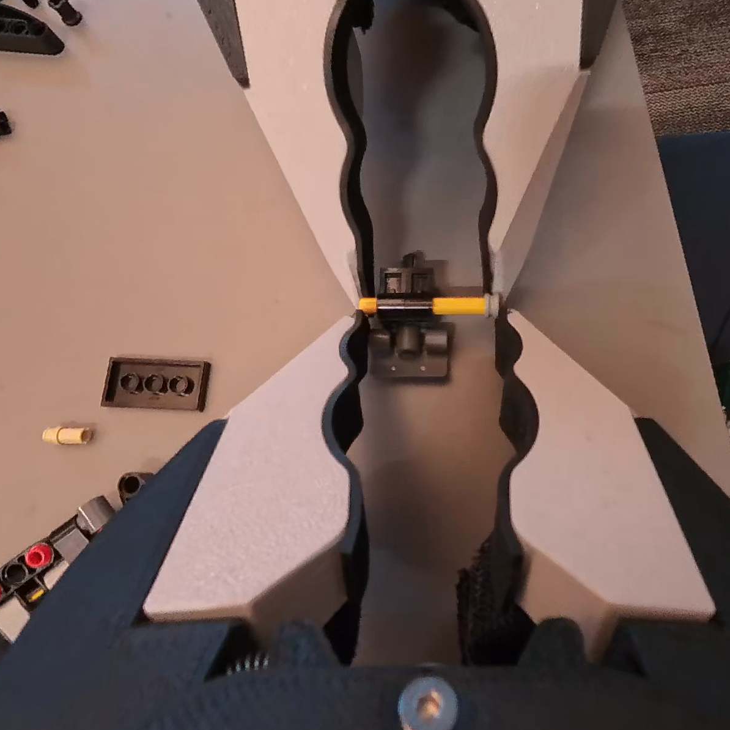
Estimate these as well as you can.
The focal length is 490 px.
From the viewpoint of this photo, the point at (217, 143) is 18.6 cm away.
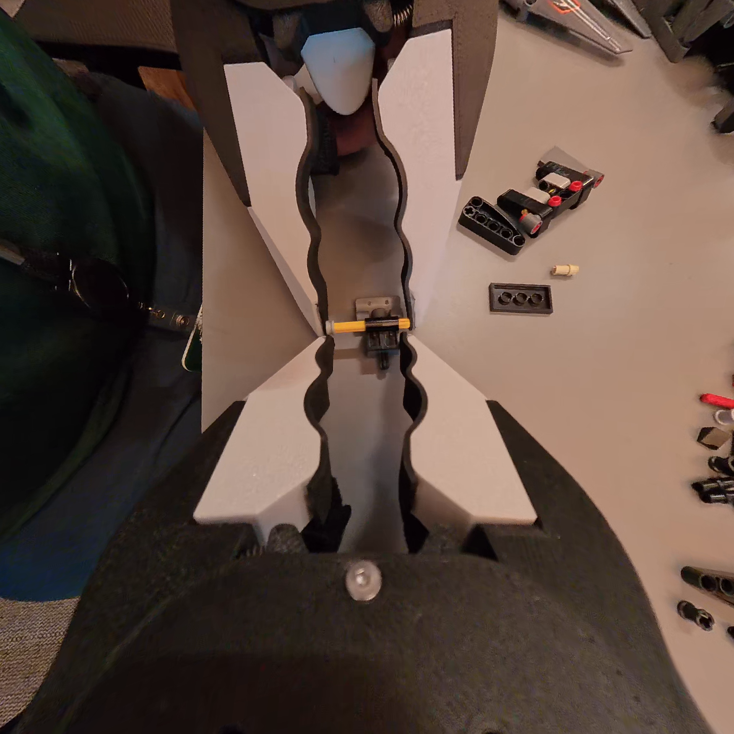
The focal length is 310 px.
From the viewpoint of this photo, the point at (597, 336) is 16.3 cm away.
